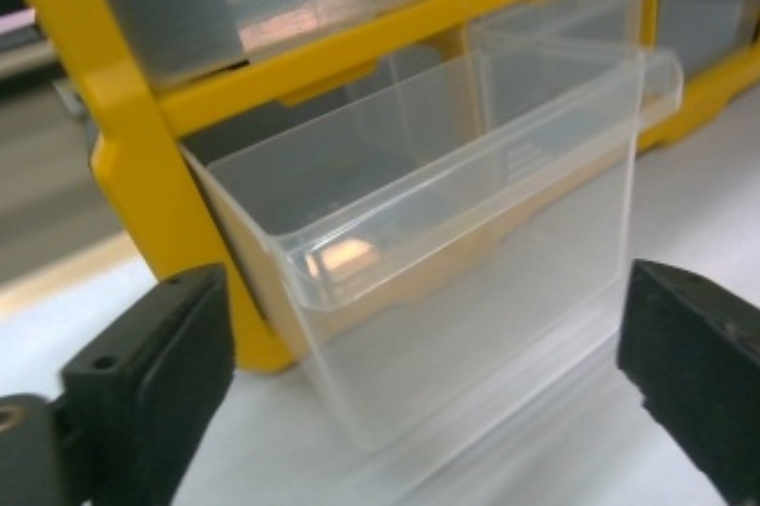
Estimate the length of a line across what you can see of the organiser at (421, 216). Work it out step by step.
Actual span ~ 12.4 cm
Opposite edges: (414, 74), (562, 371)
Span in pixels = sqrt((562 - 414)**2 + (371 - 74)**2) = 332 px
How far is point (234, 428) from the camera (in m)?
0.20
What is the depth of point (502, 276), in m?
0.23
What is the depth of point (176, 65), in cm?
15.5
